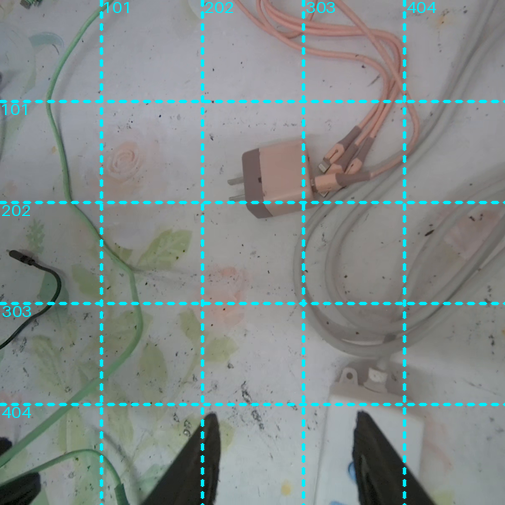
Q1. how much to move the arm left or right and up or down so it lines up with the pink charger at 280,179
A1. Left: 0.002 metres / up: 0.051 metres

